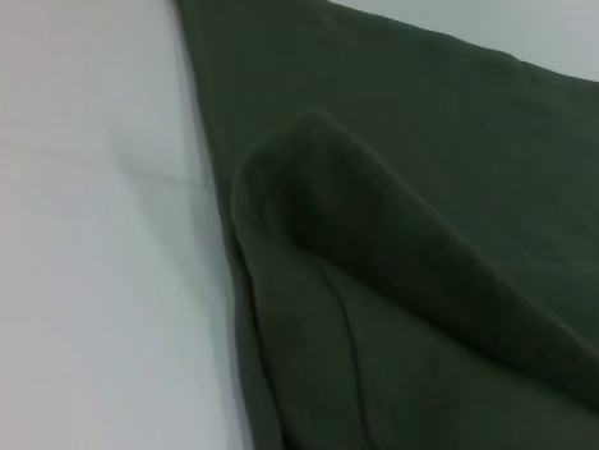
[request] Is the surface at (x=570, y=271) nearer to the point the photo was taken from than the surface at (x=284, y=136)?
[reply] No.
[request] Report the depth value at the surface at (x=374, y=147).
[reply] About 15 inches.
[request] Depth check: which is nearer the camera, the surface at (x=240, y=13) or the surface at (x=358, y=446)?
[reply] The surface at (x=358, y=446).
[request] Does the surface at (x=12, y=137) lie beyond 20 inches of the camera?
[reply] No.
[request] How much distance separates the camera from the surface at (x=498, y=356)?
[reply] About 12 inches.
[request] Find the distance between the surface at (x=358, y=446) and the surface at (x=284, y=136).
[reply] About 4 inches.
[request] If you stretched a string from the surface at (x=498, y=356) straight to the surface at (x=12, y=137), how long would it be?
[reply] About 8 inches.
